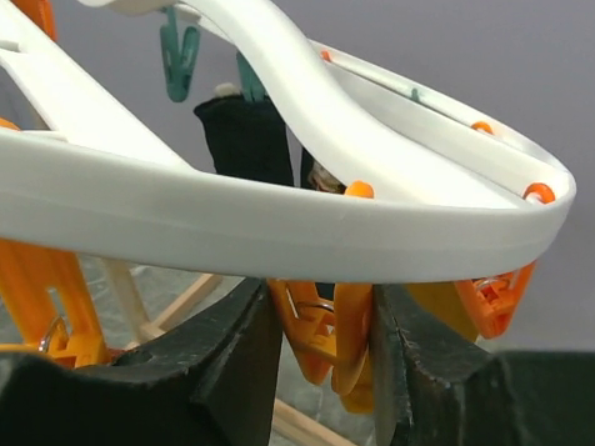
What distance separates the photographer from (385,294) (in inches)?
4.34

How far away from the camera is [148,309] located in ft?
2.27

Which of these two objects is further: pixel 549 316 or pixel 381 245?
pixel 549 316

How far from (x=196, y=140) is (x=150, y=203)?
583 mm

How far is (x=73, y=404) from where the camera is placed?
0.136ft

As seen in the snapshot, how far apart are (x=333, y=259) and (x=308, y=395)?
0.53 metres

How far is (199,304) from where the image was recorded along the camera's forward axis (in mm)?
696

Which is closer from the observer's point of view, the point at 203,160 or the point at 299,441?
the point at 299,441

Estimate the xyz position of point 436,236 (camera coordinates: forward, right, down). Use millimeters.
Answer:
(89, 26, 3)

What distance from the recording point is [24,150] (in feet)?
0.23

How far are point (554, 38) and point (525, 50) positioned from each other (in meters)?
0.02

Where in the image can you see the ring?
(246, 226)

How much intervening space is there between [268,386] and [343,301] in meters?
0.03

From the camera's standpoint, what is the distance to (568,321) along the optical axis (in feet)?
1.86

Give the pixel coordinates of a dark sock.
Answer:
(246,138)

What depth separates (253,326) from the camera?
99 mm

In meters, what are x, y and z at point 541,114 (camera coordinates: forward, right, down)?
(0.428, 0.224, -0.100)

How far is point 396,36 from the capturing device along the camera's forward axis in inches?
17.35

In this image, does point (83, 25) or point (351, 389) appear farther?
point (83, 25)
